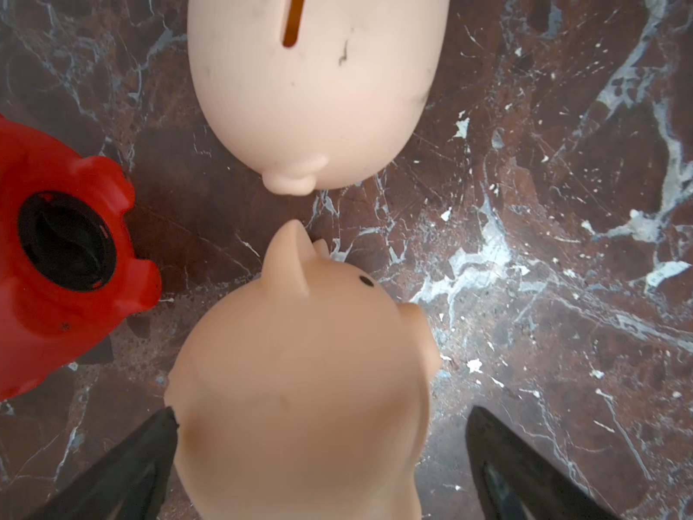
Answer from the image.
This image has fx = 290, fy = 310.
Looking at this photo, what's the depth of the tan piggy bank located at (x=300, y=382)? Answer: 96 mm
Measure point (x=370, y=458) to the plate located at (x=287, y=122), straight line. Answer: plate not found
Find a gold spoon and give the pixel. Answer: not found
